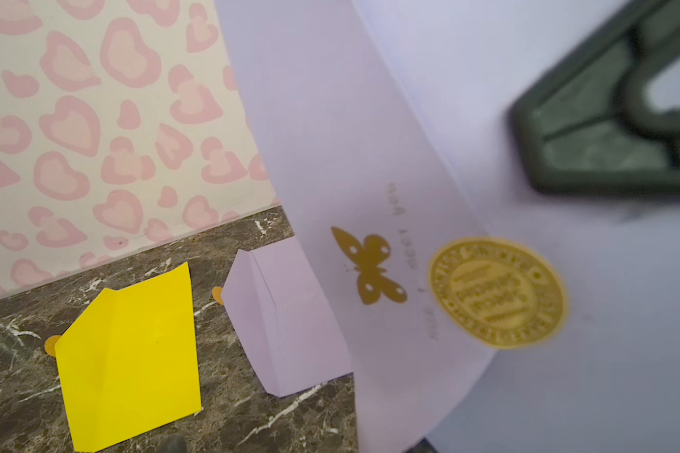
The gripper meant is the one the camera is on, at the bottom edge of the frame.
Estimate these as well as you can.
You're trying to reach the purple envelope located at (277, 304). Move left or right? Pretty sure it's left.
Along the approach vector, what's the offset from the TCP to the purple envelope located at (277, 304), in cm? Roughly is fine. Something like 29 cm.
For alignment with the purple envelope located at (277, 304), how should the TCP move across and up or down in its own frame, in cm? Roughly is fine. Shift 2 cm to the left and 15 cm down.
